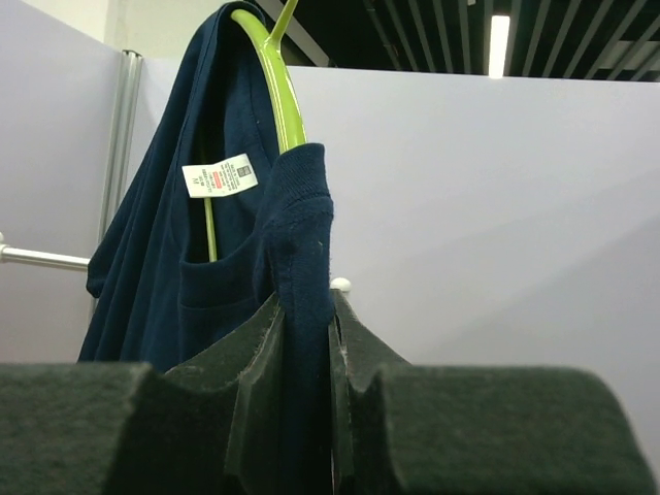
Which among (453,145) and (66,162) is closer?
(453,145)

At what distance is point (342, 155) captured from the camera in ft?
2.54

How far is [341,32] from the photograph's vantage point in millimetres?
3319

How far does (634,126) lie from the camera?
603 millimetres

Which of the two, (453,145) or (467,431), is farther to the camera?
(453,145)

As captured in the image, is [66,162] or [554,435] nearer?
[554,435]

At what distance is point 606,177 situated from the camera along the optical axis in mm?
615

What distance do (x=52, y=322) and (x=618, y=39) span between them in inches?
143.76

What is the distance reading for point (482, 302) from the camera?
0.68m

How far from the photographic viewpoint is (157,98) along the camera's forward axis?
3.044ft

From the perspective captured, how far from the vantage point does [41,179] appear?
79.9 centimetres

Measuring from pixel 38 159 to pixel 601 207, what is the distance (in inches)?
40.20

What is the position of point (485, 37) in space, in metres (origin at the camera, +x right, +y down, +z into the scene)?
(1.242, -1.629, 3.120)

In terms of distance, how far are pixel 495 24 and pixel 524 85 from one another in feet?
8.85

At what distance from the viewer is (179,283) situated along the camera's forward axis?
18.8 centimetres

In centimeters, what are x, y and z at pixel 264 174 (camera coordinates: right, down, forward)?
(-3.1, -3.5, 19.8)

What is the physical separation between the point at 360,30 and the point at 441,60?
0.79 meters

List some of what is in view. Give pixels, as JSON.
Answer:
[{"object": "hanger", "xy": [270, 72]}]
